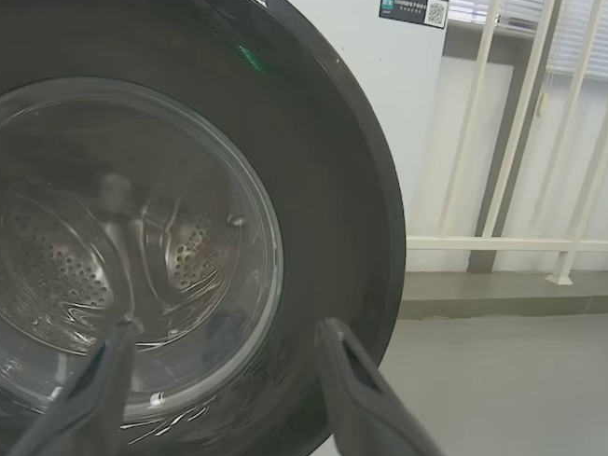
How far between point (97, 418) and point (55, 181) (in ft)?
1.213

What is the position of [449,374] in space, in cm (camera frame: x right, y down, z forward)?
(38.2, 39.0, 122.2)

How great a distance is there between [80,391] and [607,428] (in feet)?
4.295

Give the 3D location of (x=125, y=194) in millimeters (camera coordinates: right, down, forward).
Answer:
(-162, -31, 407)

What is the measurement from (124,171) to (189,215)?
2.79 inches

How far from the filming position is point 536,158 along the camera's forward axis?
6.197 ft

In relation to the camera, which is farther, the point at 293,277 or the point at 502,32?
the point at 502,32

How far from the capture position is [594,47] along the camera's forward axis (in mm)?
1733

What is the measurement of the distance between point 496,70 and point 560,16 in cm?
23.9

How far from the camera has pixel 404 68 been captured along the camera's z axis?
44.9 centimetres

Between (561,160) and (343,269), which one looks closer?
(343,269)

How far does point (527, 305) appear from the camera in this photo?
1.709 meters

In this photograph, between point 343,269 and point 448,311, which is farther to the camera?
point 448,311

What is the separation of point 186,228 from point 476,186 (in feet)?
5.376

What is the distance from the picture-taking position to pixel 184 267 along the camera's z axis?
0.442 meters

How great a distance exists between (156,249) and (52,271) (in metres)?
0.103

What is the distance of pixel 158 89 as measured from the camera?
1.187 feet

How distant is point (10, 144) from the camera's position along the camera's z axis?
13.96 inches

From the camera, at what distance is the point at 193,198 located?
16.48 inches

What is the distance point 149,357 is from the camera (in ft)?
1.481

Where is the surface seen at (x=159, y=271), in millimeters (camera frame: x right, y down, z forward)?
(-142, 44, 439)
